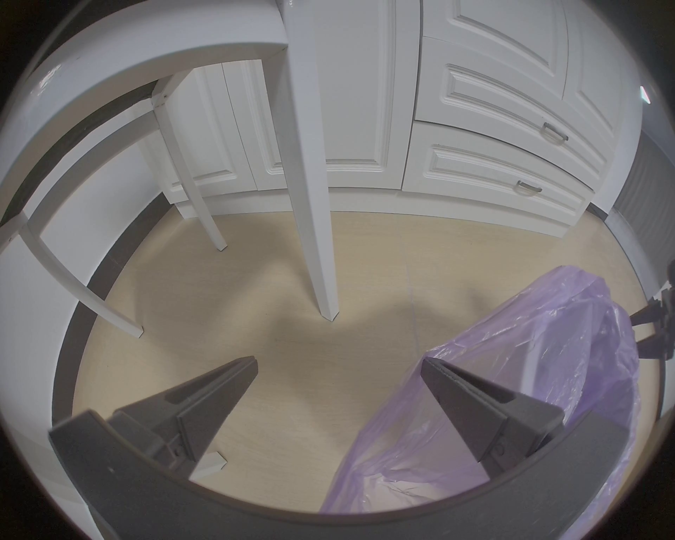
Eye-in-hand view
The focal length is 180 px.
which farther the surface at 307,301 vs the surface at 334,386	the surface at 307,301
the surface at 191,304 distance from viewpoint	0.360 m
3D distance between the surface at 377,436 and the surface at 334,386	0.100 m
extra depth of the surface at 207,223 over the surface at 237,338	0.074 m
